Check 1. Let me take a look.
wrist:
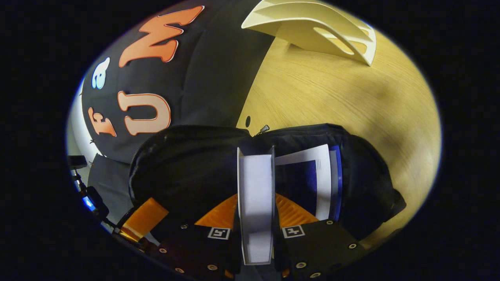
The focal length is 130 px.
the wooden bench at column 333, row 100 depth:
19.1 centimeters
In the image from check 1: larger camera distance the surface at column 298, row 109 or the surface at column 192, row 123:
the surface at column 192, row 123
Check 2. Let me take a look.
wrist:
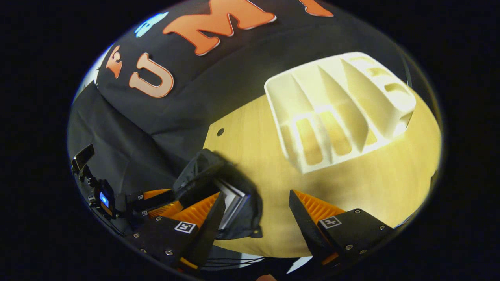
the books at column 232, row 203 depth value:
29.8 centimeters
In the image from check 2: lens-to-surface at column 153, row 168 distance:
71.8 centimeters
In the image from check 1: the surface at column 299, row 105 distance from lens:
28.3 centimeters
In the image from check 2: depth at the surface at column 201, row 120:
76.0 centimeters
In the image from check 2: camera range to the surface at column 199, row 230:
6.6 centimeters
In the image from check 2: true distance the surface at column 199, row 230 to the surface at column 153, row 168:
96.0 centimeters
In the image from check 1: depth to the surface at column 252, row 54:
42.6 centimeters
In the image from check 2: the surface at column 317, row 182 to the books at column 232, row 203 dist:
22.9 centimeters
